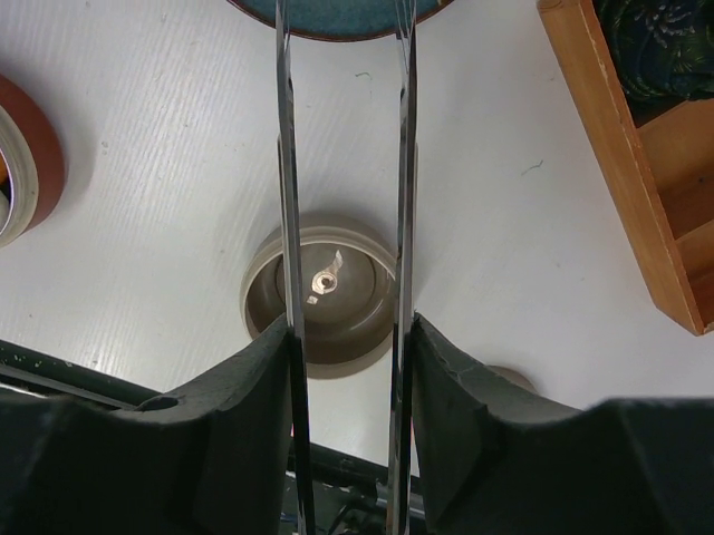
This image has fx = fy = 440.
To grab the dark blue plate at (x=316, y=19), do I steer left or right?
left
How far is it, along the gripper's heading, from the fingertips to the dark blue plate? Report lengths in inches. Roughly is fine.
7 inches
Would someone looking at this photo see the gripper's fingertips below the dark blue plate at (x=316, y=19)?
yes
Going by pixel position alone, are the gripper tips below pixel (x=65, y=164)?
yes
